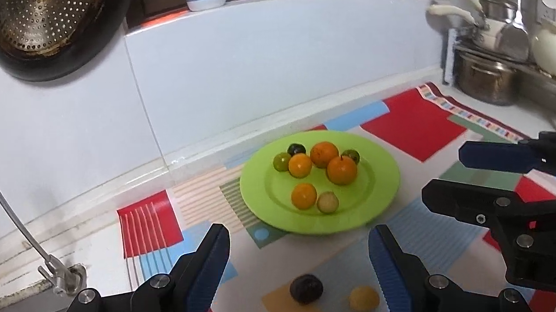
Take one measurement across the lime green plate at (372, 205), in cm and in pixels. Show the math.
Actual size: about 21.8 cm
Edge pixels: (241, 196), (398, 168)
Size in the image = sqrt((398 - 241)^2 + (196 - 168)^2) = 159 px
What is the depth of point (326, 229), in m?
0.289
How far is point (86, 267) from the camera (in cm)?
27.0
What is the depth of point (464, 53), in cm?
56.0
